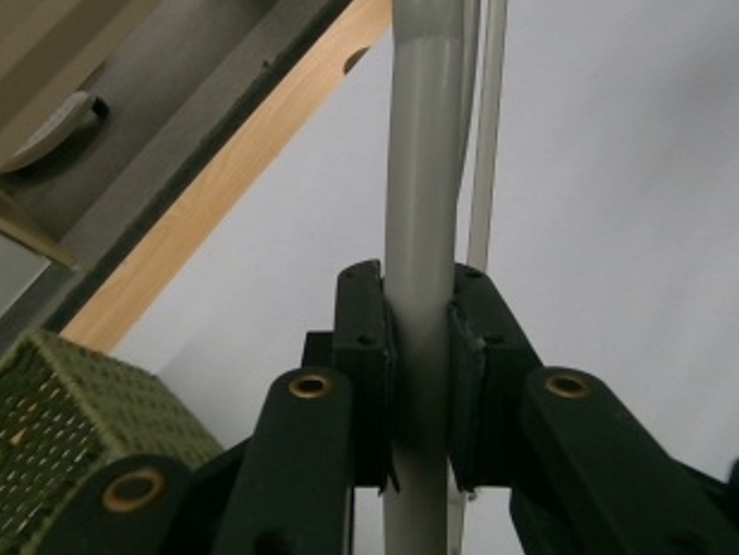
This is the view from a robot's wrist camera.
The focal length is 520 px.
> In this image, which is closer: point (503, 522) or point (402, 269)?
point (402, 269)
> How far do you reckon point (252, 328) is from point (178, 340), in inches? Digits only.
2.8
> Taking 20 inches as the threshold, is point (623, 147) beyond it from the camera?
No.
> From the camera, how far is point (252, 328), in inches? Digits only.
16.3
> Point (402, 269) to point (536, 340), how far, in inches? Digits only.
10.7
